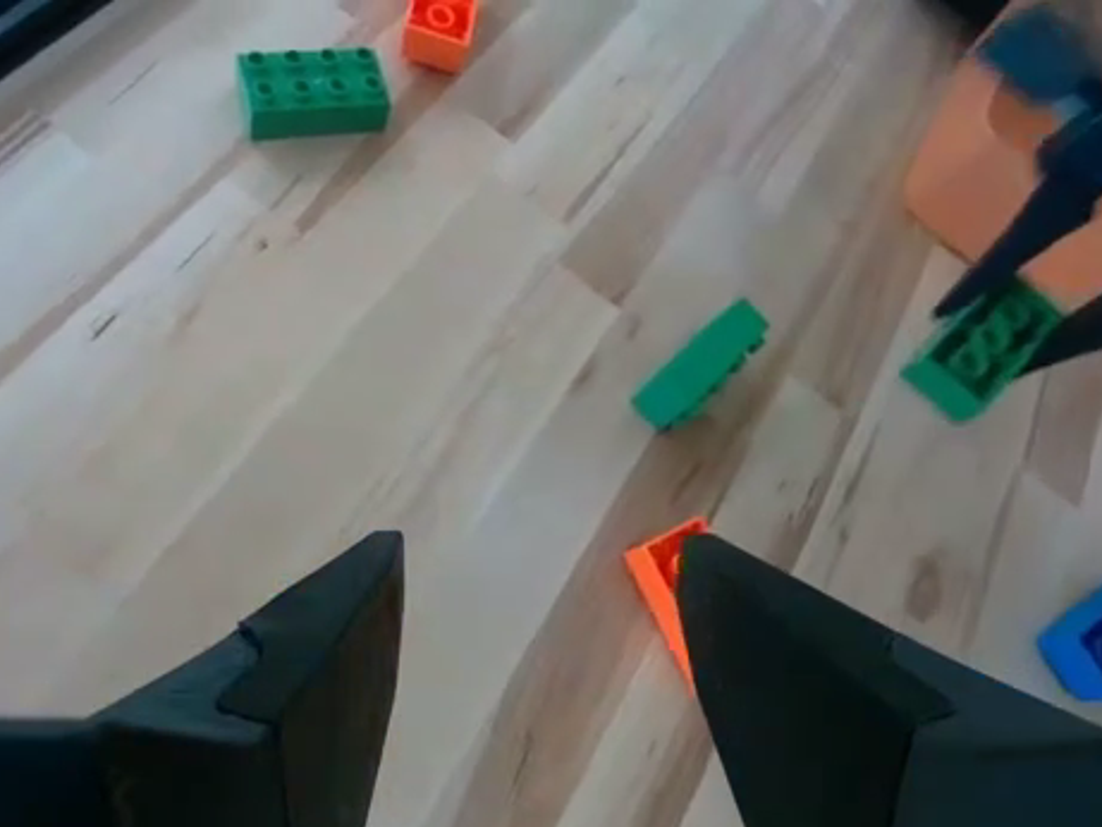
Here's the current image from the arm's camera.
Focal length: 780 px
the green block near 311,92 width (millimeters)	37
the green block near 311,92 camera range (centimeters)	34.6
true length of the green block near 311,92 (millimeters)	66
